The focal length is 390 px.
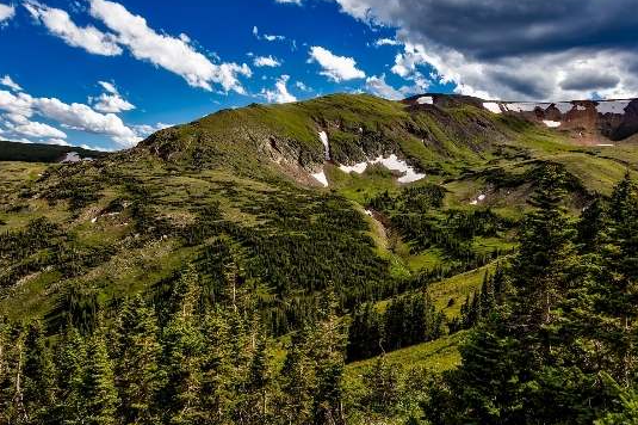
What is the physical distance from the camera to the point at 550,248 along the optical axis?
77.3 ft

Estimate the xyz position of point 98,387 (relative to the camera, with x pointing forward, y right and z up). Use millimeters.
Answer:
(34250, -19433, -15372)

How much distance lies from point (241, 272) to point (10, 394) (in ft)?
138

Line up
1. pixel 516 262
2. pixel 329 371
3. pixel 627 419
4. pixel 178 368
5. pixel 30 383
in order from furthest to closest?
pixel 30 383 → pixel 329 371 → pixel 178 368 → pixel 516 262 → pixel 627 419

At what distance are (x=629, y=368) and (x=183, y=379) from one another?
109 feet

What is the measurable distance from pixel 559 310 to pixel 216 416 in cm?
3149

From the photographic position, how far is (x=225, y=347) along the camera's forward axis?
43030mm

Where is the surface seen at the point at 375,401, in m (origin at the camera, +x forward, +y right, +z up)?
(49.72, 6.96, -23.72)

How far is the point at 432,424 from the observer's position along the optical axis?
75.5 ft

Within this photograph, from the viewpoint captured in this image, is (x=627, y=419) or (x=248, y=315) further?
(x=248, y=315)

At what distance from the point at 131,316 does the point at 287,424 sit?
928 inches

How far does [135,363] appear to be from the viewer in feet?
129

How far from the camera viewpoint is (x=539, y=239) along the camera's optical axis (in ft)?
79.1

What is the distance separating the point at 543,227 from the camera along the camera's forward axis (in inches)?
939

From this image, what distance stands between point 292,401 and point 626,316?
3676 centimetres

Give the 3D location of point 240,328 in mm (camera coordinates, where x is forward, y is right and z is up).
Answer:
(48225, -9735, -14313)

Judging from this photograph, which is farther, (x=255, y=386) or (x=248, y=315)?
(x=248, y=315)

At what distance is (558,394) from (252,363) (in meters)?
34.5

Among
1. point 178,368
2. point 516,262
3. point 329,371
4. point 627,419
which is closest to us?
point 627,419

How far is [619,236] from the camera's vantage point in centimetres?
2076

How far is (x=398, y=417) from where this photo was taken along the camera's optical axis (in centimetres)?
3511

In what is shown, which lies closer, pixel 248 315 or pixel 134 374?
pixel 134 374

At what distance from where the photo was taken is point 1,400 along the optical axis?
66951 mm
